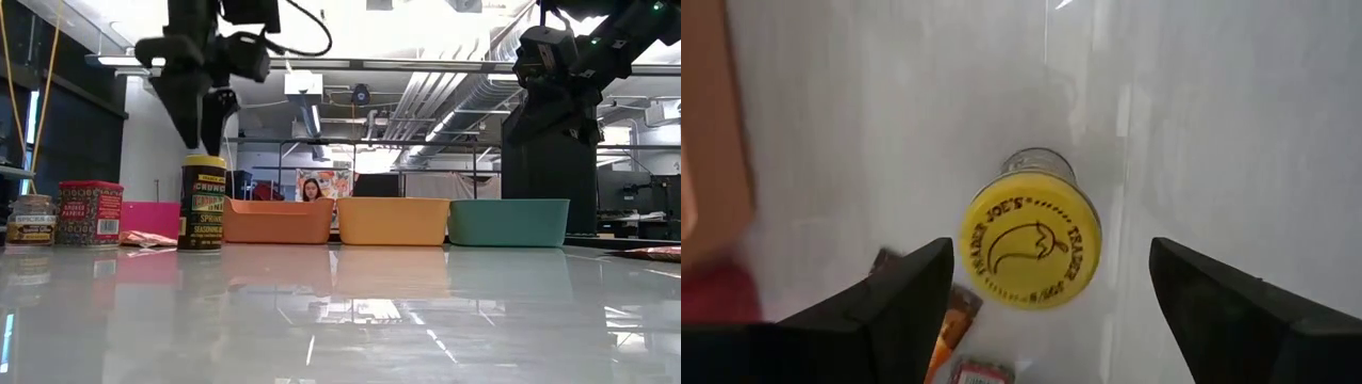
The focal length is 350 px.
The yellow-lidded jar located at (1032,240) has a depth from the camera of 0.113m.
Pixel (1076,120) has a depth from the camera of 0.206m.
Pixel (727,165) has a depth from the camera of 0.209m.
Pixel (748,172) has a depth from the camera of 0.225m.
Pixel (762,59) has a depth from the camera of 0.208m.
